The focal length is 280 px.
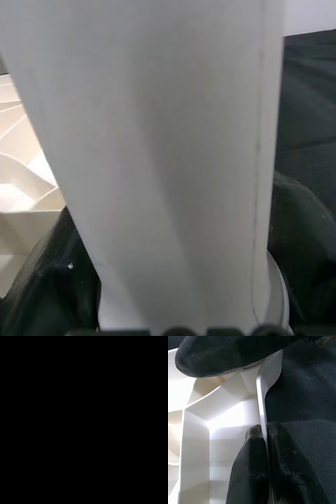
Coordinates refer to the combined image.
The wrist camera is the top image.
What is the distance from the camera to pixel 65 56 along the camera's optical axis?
47 millimetres

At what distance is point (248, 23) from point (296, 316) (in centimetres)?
5.9

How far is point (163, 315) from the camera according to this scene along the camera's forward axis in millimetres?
63

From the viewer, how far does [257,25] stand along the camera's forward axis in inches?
1.68

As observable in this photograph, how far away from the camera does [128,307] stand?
6.4cm

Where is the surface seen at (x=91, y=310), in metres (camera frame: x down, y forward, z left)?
(0.032, 0.062, 0.017)

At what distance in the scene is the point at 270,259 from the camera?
67 mm

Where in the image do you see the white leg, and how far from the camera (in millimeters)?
(143, 161), 55 millimeters

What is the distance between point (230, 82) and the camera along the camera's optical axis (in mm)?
48

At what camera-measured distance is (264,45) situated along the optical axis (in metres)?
0.046

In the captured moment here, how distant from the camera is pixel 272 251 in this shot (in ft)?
0.223

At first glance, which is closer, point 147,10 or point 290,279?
point 147,10

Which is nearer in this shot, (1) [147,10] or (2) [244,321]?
(1) [147,10]

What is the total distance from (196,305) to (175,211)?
2.1 cm

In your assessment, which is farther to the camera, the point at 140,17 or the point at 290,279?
the point at 290,279

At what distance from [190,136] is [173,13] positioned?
0.020 metres

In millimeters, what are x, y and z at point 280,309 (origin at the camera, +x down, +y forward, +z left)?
(32, 65, -25)

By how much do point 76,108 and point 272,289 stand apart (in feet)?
0.188
